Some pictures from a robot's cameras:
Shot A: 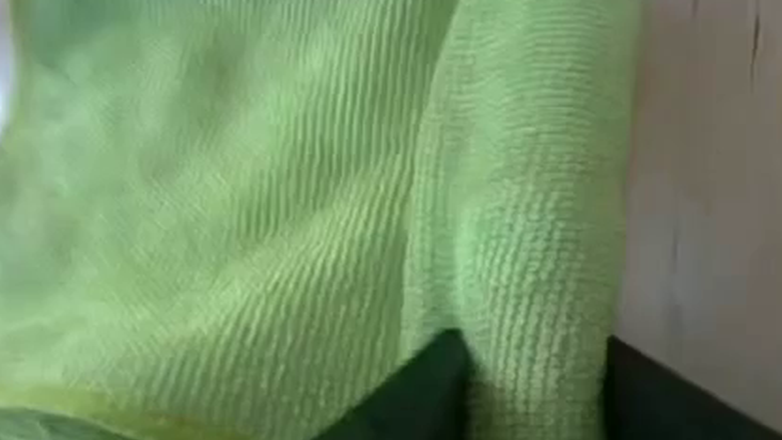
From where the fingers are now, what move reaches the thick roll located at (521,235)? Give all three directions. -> 0.4 cm left, then 2.6 cm up, then 0.5 cm back
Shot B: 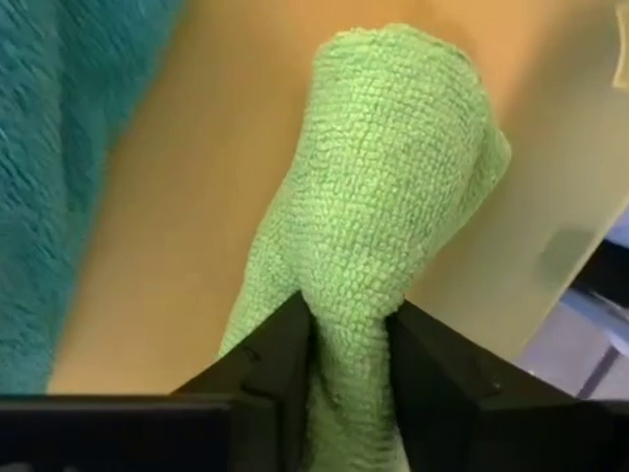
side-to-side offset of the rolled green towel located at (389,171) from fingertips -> 0.6 cm right
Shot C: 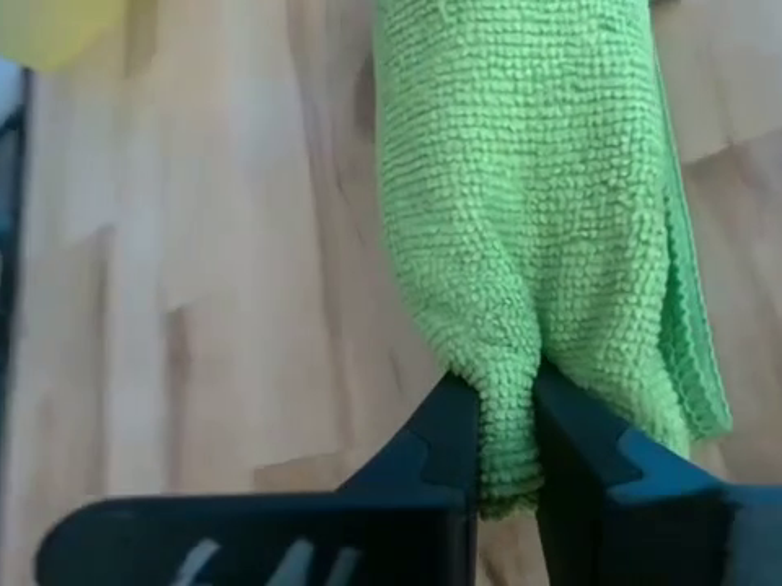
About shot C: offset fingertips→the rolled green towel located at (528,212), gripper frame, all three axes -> 0.4 cm right, then 3.6 cm up, then 0.1 cm back
